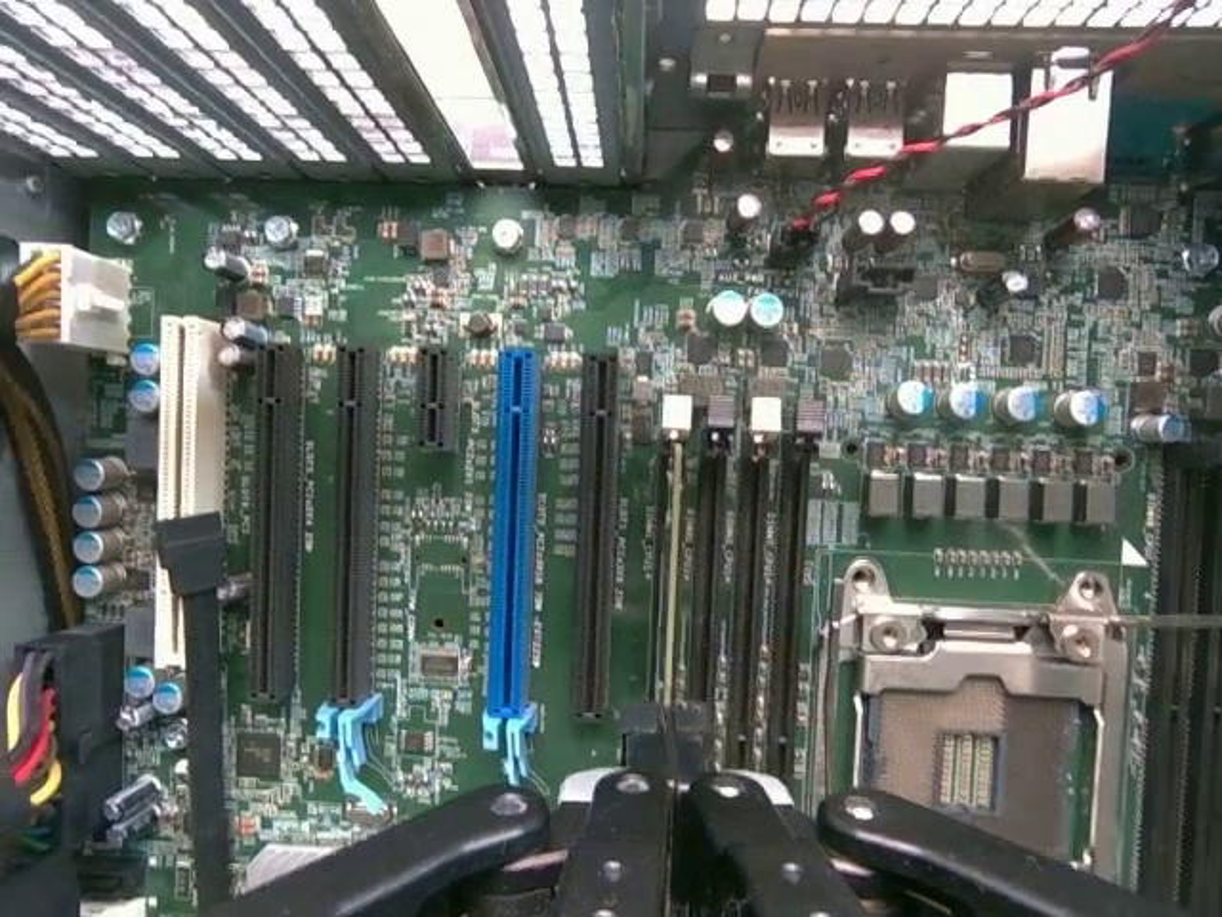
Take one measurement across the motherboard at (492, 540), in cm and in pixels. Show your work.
True size ≈ 27.1 cm
Edge pixels: (98, 549), (1166, 526)
Apparent size = sqrt((1166 - 98)^2 + (549 - 526)^2) = 1068 px
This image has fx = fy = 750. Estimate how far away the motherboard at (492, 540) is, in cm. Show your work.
Distance from the camera = focal length * true size / apparent size = 750 * 27.1 / 1068 = 19.0 cm
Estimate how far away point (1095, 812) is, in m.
0.19
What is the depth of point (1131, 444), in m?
0.19
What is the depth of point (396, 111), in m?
0.15
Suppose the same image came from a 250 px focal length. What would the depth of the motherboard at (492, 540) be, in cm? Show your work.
Distance from the camera = focal length * true size / apparent size = 250 * 27.1 / 1068 = 6.3 cm
